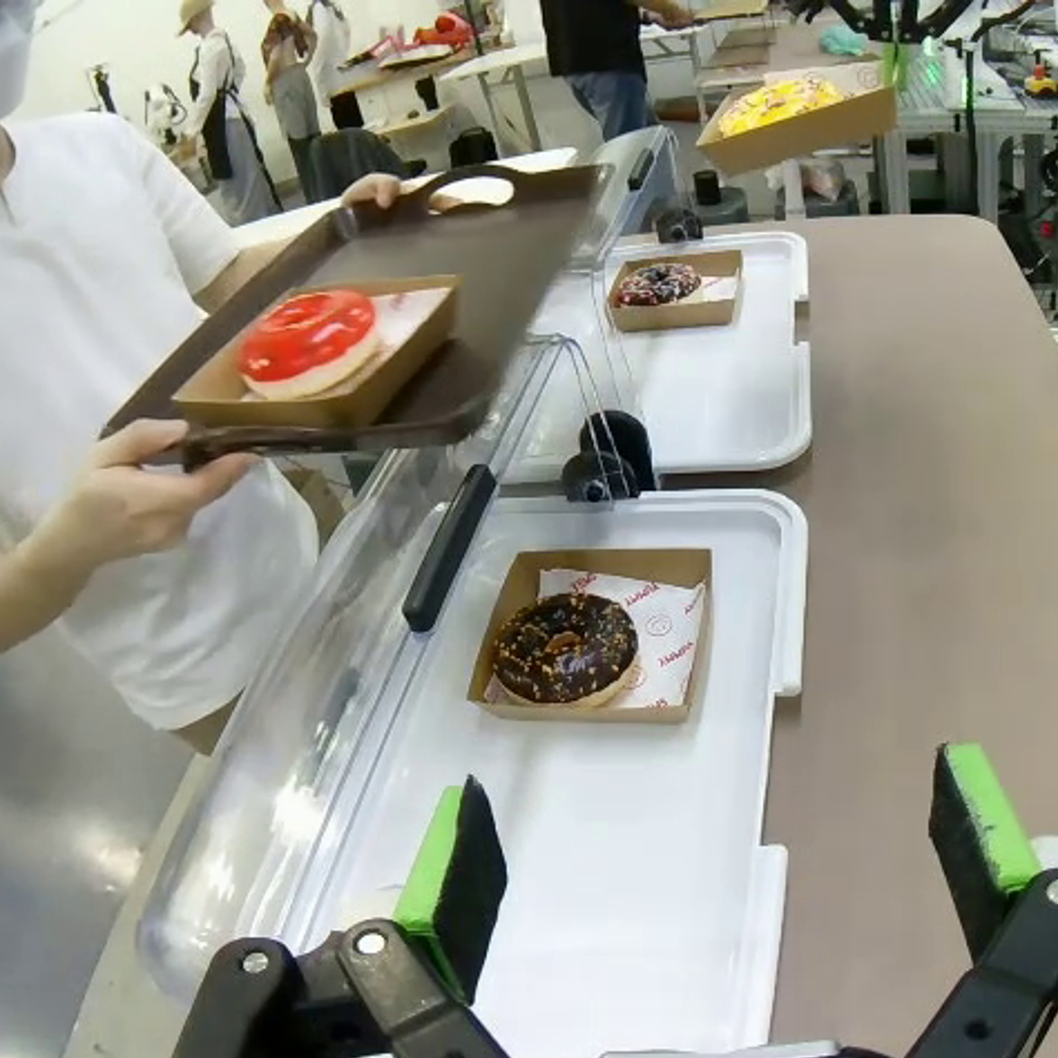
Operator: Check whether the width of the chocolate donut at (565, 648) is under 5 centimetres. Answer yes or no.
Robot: no
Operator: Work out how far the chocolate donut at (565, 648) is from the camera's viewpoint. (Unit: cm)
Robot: 51.0 centimetres
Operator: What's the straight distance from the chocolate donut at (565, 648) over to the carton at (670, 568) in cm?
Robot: 9.7 centimetres
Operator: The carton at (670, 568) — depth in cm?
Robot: 55.7 centimetres
